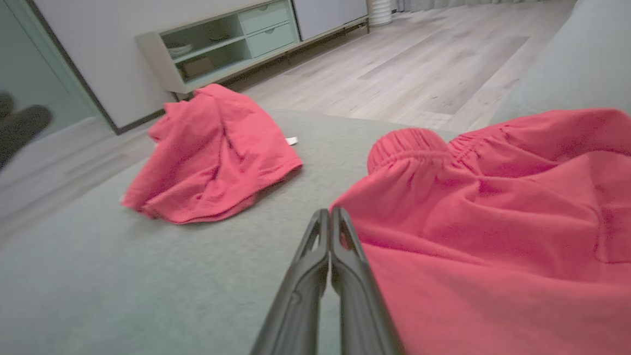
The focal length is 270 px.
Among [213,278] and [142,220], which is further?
[142,220]

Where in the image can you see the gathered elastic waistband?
[408, 143]

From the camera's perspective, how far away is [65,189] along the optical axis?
1.362m

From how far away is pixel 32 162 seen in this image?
186.2 cm

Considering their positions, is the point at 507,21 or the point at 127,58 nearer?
the point at 127,58

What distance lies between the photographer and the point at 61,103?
2.214m

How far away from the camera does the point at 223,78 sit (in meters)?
1.939

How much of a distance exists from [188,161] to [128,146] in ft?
5.562

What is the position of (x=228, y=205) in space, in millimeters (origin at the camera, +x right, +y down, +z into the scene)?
(-75, 25, 234)

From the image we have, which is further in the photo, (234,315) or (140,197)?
(140,197)

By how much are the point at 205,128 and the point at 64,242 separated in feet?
0.644

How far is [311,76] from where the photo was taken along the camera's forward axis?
1.990m

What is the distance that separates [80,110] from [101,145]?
2.782ft

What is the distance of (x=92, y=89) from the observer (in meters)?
1.714

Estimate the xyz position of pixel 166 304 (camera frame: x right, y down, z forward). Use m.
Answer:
(-0.101, 0.086, 0.178)

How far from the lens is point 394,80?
1539mm

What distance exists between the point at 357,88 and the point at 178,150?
1.432 m

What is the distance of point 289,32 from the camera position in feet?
6.984
